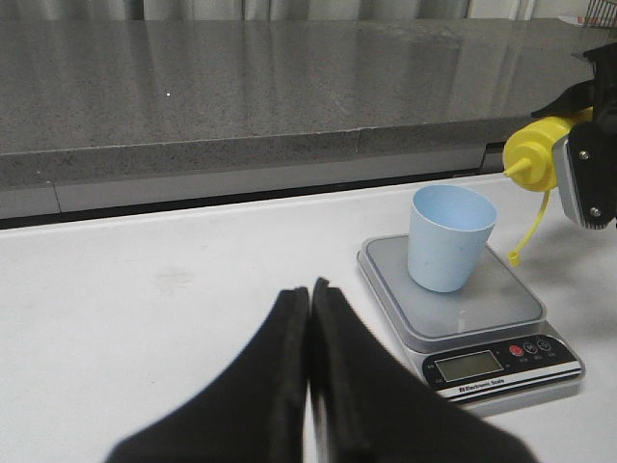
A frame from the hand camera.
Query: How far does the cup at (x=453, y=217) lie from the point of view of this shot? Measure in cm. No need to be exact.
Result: 46
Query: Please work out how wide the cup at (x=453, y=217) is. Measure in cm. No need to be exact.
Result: 6
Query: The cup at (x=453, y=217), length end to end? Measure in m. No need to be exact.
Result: 0.10
